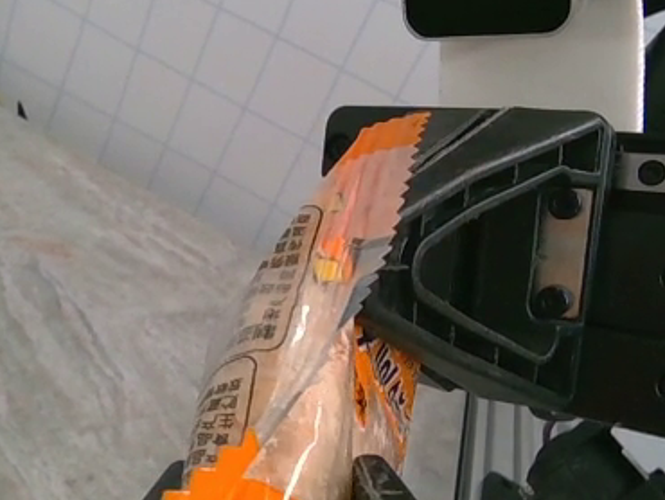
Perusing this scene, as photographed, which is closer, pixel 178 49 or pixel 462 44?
pixel 462 44

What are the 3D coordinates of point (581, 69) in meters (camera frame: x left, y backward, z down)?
(-0.060, -0.177, -0.044)

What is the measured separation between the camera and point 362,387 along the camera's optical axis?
109 mm

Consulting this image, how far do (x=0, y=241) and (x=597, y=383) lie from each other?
540mm

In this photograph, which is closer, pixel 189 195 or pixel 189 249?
pixel 189 249

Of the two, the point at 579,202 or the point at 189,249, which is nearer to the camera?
the point at 579,202

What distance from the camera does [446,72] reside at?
190mm

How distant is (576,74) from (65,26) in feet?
2.439

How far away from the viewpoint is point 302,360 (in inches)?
3.29

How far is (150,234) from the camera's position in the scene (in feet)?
2.278

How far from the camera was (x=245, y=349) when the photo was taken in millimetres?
86

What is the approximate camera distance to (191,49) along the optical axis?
76.6cm

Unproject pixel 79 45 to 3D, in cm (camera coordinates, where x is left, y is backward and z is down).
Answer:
(29.3, -79.3, -23.7)

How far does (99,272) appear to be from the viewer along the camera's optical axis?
0.609 meters

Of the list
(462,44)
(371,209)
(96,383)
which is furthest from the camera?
(96,383)

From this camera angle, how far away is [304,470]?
0.253ft

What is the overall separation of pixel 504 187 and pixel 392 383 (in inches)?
1.68

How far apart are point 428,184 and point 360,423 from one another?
43 mm

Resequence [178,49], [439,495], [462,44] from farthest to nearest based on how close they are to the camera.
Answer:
[178,49] → [439,495] → [462,44]

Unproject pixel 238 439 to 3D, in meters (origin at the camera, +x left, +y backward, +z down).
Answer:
(0.010, -0.076, 0.021)

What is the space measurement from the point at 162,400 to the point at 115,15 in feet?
1.525

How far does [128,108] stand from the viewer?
0.808 meters
